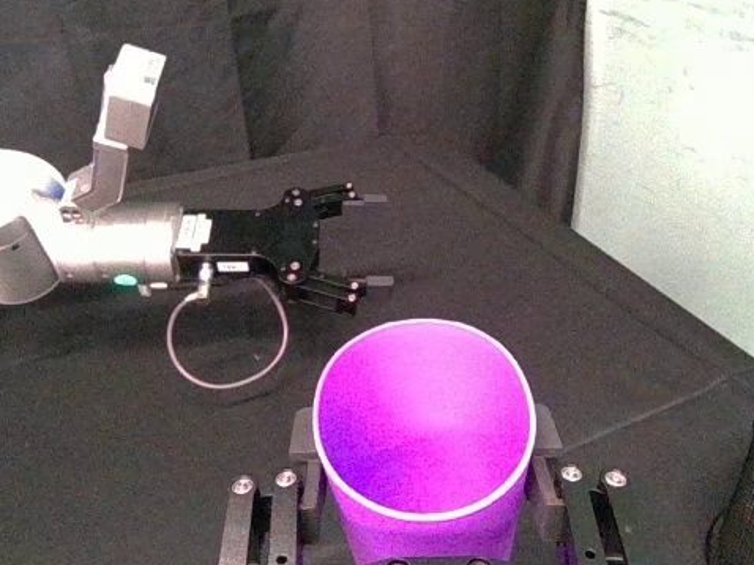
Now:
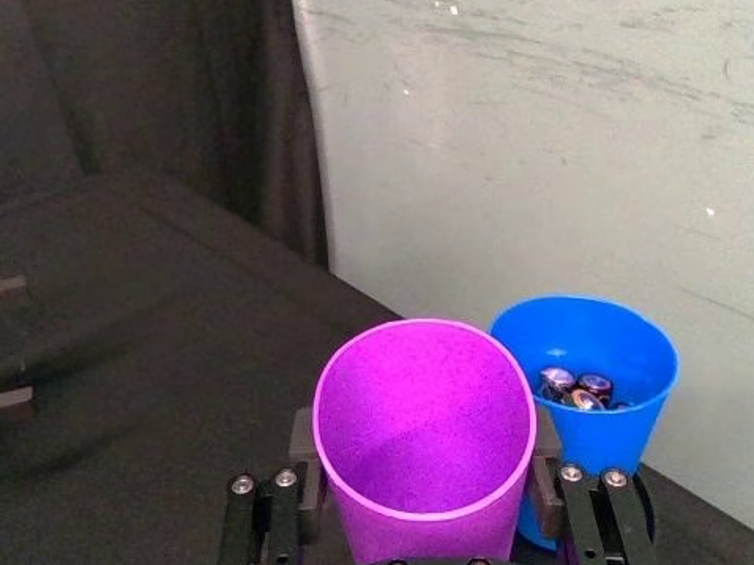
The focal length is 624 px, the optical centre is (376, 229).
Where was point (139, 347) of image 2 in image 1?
[435, 279]
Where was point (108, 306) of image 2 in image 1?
[407, 242]
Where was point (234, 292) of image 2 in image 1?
[514, 251]
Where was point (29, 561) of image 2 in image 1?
hidden
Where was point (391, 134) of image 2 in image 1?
[665, 138]
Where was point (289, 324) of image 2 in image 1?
[565, 286]
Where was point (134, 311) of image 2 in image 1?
[429, 250]
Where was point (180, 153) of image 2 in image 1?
[458, 128]
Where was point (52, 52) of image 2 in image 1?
[378, 28]
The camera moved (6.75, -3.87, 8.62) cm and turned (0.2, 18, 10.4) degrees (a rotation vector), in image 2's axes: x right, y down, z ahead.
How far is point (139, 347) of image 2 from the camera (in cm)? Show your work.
Match in image 1: (435, 279)
Lens distortion: small
With the camera's turn undone = (435, 279) rotated by (-0.2, -18, -10.4) degrees = (246, 289)
Shift in x = 246 - 139 = 107 px
Pixels from centre = 246 - 376 = -130 px
Depth = (focal length × move right - pixels from centre × move ahead) / shift = (624 × 6.75 - (-130) × 8.62) / 107 = (4212 - (-1120.6)) / 107 = 5332.6 / 107 = 49.8 cm
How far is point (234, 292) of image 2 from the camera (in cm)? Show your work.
Match in image 1: (514, 251)
Lens distortion: small
With the camera's turn undone = (514, 251) rotated by (-0.2, -18, -10.4) degrees = (319, 246)
Shift in x = 319 - 234 = 85 px
Pixels from centre = 319 - 376 = -57 px
Depth = (focal length × move right - pixels from centre × move ahead) / shift = (624 × 6.75 - (-57) × 8.62) / 85 = (4212 - (-491.34)) / 85 = 4703.34 / 85 = 55.3 cm
